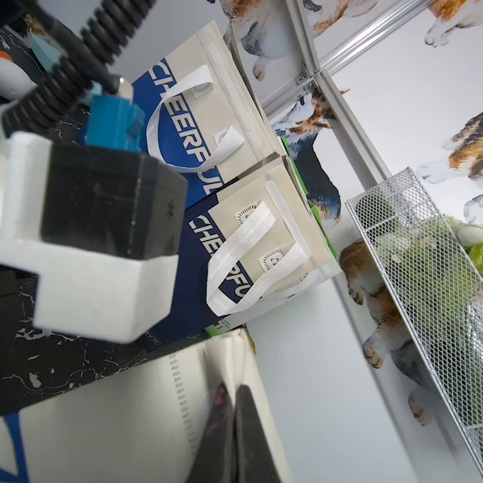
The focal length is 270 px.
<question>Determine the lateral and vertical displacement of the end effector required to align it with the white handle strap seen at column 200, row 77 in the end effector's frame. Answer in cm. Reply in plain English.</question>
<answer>To line the gripper up with the white handle strap seen at column 200, row 77 in its own frame, it should move 5.1 cm to the left and 11.3 cm up.</answer>
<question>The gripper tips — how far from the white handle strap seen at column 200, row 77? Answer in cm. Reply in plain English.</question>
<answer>The distance from the fingertips to the white handle strap seen at column 200, row 77 is 37.2 cm.</answer>
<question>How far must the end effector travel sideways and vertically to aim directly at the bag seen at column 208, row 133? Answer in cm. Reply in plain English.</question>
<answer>The alignment correction needed for the bag seen at column 208, row 133 in the tool frame is 4.2 cm to the left and 5.0 cm up.</answer>
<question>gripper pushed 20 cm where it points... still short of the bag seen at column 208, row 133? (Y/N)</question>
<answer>Y</answer>
